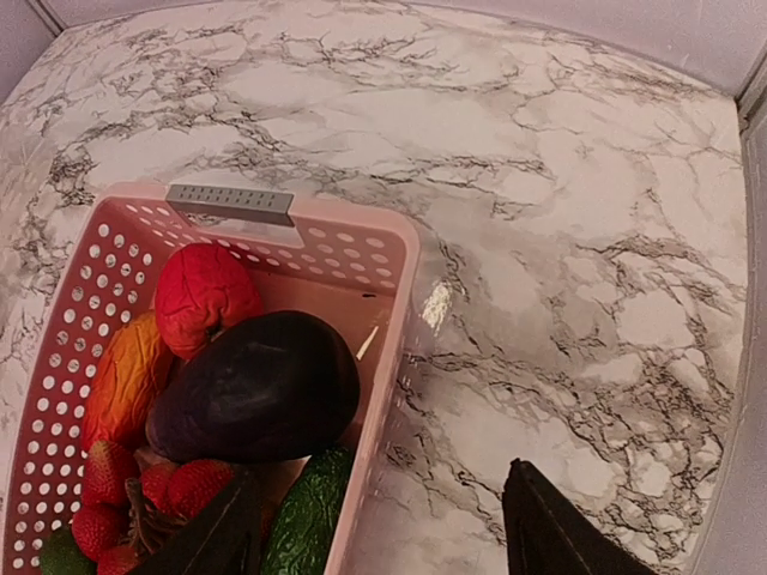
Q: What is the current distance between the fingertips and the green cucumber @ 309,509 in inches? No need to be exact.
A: 4 inches.
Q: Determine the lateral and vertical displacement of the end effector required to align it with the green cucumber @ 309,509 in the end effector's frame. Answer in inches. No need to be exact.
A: 1 inch to the left; 4 inches down.
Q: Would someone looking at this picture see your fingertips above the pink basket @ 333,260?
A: No.
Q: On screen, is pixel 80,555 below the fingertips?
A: Yes.
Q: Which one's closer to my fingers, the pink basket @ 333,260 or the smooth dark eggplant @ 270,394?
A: The smooth dark eggplant.
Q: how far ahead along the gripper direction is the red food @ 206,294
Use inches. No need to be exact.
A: 5 inches.
